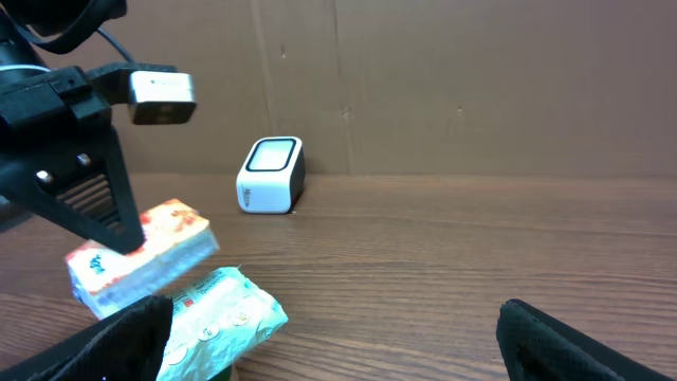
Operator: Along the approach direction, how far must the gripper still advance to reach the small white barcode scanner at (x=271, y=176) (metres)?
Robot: 0.410m.
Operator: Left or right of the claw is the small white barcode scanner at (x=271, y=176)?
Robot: Left.
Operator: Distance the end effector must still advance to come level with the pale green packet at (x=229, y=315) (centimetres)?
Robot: 8.9cm.
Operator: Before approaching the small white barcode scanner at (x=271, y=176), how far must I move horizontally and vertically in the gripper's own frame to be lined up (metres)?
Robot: 0.100m to the left, 0.128m down.
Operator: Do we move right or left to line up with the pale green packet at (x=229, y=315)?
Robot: Left.
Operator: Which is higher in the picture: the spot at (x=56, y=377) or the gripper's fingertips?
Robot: The gripper's fingertips.
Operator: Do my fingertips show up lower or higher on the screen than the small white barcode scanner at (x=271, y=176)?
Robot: Lower.
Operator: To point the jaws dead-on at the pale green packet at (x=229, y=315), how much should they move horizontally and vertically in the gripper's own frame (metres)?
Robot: 0.067m to the left, 0.089m down.
